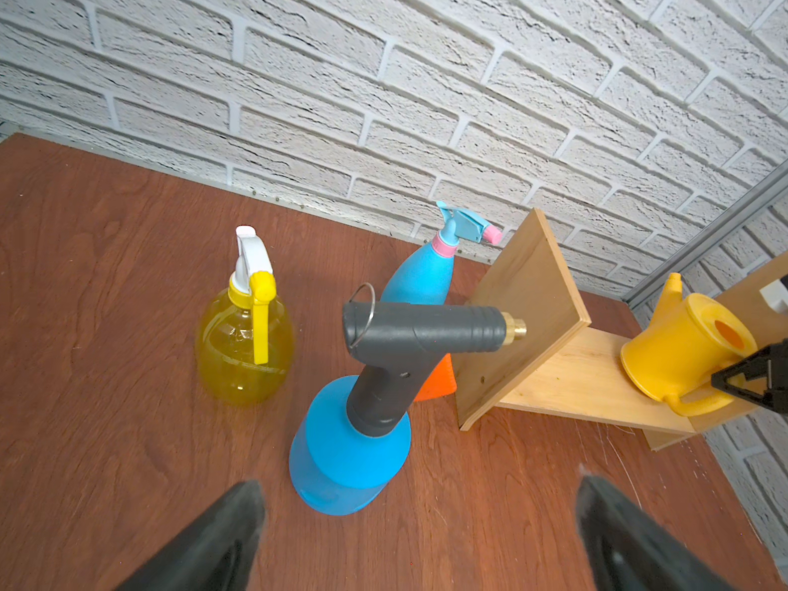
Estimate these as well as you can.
you're the gripper. is the yellow bottle at [258, 313] less than 400mm from your fingertips?
Answer:
yes
you're the gripper. is the light-blue spray bottle at [418, 284] less than 100mm from your fingertips?
Answer:
no
